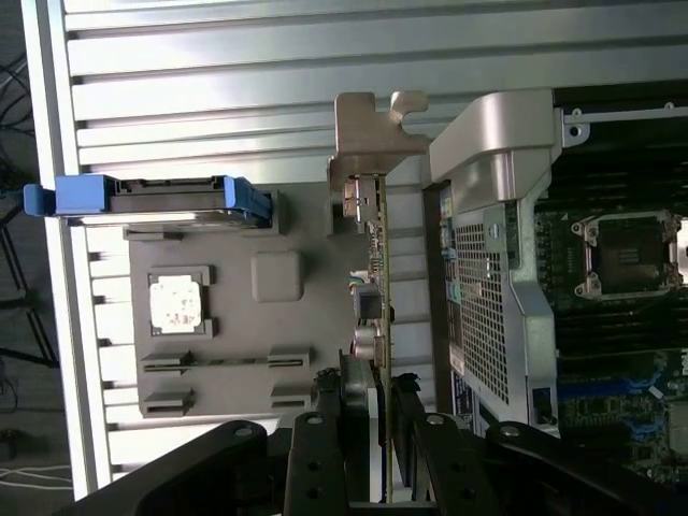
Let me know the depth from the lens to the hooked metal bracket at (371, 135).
0.122m.
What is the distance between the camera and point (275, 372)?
0.387m.
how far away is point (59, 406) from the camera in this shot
1.225m.
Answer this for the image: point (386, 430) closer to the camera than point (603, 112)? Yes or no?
Yes.
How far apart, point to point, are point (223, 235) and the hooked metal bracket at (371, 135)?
0.284m.
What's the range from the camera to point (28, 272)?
1.197m.
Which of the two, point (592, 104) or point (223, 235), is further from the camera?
Point (223, 235).
